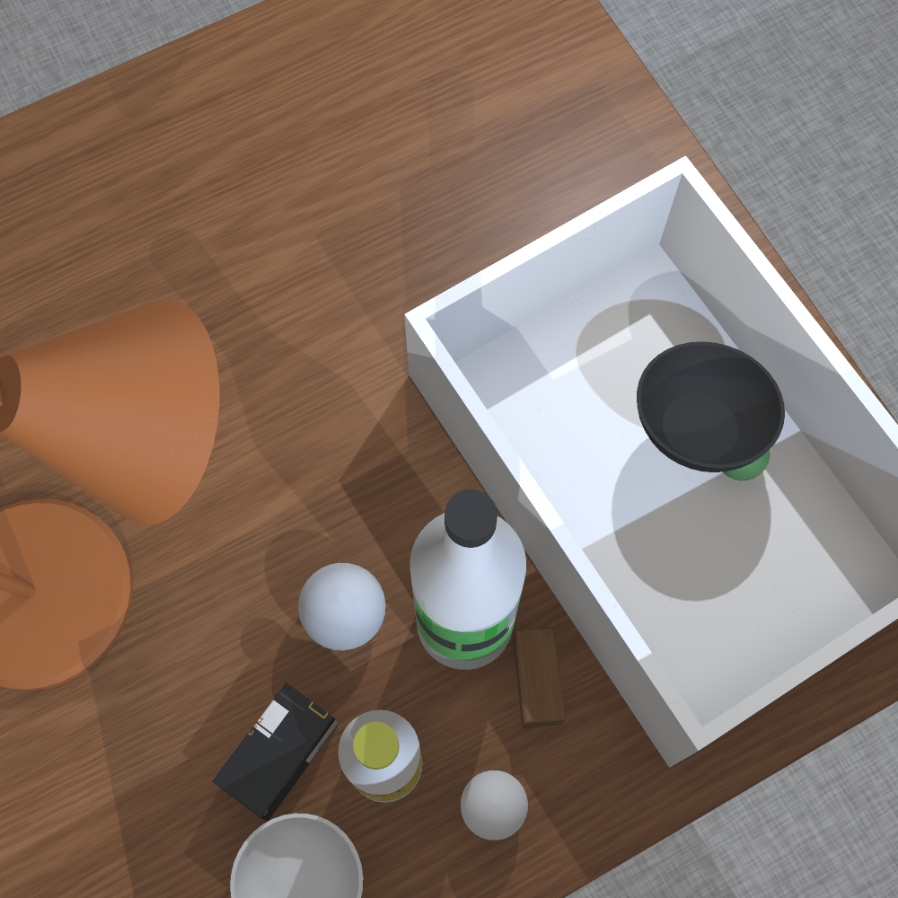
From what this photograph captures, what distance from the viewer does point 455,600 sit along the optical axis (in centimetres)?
80.6

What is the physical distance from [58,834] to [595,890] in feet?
3.48

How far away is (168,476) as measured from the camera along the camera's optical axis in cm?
68.4

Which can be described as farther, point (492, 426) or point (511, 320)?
point (511, 320)

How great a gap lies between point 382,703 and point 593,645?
168mm

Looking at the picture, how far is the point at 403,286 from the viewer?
1106mm

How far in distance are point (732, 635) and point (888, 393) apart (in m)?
1.21

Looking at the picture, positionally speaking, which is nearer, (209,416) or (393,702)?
(209,416)

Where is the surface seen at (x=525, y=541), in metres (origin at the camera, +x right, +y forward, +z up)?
(0.061, 1.009, -0.073)

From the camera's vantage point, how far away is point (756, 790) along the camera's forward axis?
1873 mm

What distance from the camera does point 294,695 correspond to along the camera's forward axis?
3.115 ft

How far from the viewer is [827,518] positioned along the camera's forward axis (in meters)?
1.03

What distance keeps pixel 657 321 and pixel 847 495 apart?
21.3cm

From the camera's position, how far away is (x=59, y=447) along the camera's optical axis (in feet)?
2.19

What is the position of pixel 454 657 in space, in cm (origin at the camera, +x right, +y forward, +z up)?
(0.4, 95.2, -15.5)

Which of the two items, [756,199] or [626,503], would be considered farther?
[756,199]

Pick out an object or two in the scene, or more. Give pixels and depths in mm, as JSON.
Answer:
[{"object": "bowl", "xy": [709, 406], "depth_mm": 1026}, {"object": "ball", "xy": [341, 606], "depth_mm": 946}]

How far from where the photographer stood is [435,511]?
1.04m
